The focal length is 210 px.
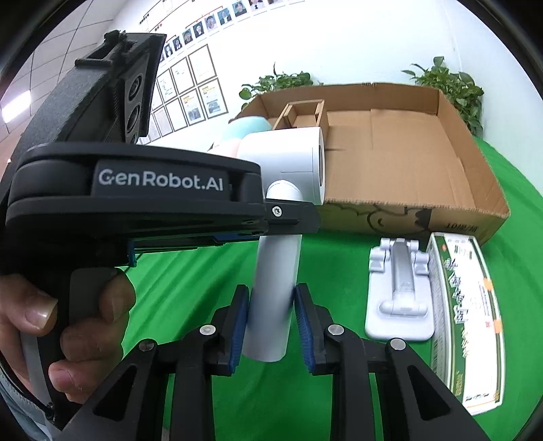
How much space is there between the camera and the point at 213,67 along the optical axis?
3.806 feet

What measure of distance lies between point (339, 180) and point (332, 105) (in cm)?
25.5

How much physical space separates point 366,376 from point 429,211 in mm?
182

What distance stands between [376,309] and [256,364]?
0.370 feet

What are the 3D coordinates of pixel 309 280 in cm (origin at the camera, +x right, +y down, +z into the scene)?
(4.0, 4.8, 21.5)

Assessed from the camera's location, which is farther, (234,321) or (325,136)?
(325,136)

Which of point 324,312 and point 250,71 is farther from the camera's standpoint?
point 250,71

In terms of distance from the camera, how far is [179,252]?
0.297m

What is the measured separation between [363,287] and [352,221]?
7.6 centimetres

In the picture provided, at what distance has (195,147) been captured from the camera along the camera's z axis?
5.810 feet

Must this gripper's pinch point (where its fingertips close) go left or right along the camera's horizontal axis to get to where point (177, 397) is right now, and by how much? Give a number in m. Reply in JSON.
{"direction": "left", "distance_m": 0.028}

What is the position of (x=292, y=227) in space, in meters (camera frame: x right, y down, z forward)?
(0.011, -0.004, 0.112)

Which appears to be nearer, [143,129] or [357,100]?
[143,129]

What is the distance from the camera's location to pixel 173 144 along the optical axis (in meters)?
1.858

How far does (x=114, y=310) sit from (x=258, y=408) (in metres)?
0.131

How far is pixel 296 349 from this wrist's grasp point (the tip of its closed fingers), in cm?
7.2

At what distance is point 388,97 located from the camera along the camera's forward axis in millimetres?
336

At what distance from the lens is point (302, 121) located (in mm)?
369

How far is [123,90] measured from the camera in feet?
0.216

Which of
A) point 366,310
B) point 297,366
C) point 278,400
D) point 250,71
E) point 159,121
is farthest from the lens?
point 159,121

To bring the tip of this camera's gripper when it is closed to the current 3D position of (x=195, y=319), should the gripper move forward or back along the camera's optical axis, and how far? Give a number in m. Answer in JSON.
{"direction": "forward", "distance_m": 0.074}

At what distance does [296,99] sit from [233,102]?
3.813 feet

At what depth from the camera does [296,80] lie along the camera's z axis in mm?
905

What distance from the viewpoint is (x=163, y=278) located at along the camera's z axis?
0.862 ft

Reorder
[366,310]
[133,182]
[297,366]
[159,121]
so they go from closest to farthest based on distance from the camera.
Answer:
1. [133,182]
2. [297,366]
3. [366,310]
4. [159,121]

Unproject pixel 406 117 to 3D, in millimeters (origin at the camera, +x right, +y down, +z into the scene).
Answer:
(295, -257, 329)

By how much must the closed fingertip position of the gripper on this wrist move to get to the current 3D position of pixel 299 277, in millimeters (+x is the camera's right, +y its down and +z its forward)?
(29, 9, 91)
